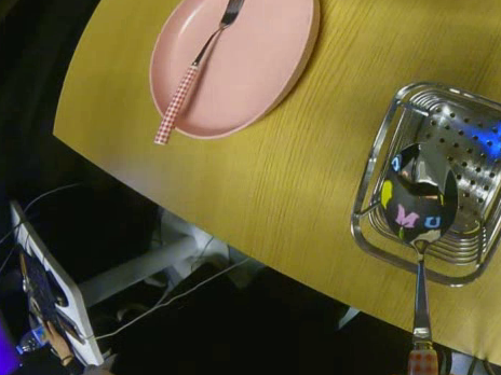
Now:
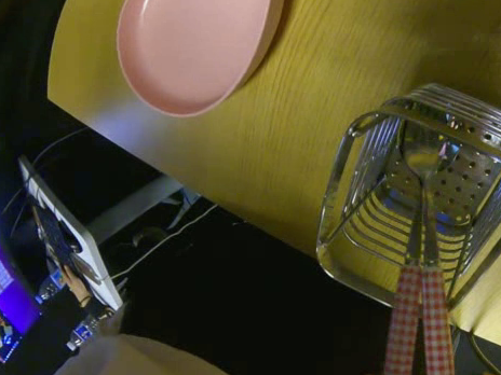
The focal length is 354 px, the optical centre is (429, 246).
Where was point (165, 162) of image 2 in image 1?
[175, 192]
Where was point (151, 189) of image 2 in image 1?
[137, 264]
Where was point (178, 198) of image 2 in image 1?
[163, 279]
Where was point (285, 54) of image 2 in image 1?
[311, 86]
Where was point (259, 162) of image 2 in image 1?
[275, 188]
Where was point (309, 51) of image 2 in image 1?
[334, 82]
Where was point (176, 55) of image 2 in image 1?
[207, 85]
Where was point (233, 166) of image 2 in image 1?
[247, 194]
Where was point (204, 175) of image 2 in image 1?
[217, 201]
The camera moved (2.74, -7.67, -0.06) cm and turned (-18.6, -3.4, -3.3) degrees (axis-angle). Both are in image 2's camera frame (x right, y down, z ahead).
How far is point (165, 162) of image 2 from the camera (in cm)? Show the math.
In image 1: (175, 192)
Lens distortion: too large to triangulate
Depth: about 29.7 cm
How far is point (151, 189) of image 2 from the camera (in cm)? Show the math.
In image 1: (137, 264)
Lens distortion: too large to triangulate
Depth: about 109.1 cm
